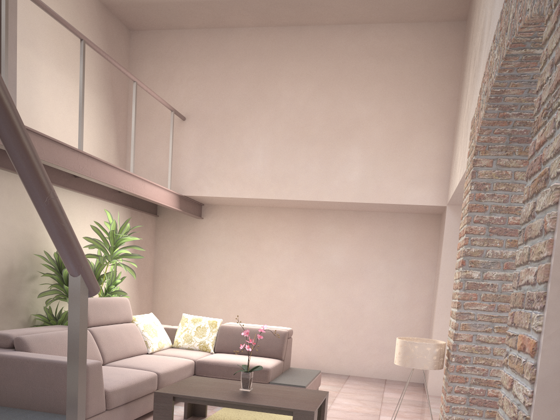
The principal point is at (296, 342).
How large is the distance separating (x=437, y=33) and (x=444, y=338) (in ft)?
11.4

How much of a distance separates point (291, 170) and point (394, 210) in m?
1.41

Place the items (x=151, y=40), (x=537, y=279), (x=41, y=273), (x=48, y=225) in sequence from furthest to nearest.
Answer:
(x=151, y=40), (x=41, y=273), (x=537, y=279), (x=48, y=225)

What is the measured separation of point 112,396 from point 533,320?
291 centimetres

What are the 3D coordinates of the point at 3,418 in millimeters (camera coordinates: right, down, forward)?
(-1850, 481, 3128)

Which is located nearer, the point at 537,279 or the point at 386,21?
the point at 537,279

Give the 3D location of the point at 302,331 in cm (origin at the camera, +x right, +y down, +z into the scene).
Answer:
(8, -15, 698)

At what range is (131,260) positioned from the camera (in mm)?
6709

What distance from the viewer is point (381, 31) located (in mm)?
5734

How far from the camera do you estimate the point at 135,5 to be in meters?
5.72

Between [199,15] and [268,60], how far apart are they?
931mm

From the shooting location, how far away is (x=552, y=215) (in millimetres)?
1470

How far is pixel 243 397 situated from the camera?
3668mm

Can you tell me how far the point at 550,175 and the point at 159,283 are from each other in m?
6.48

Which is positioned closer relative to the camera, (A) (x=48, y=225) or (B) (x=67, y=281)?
(A) (x=48, y=225)

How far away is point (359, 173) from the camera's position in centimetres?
594

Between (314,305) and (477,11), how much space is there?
374 cm

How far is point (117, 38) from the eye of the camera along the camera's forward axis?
20.0ft

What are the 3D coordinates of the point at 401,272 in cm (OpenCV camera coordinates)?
(139, -93, 662)

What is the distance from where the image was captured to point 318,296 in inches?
271

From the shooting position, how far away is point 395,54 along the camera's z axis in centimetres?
573

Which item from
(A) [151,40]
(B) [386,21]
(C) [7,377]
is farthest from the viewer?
(A) [151,40]

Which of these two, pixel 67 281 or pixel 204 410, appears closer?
pixel 204 410
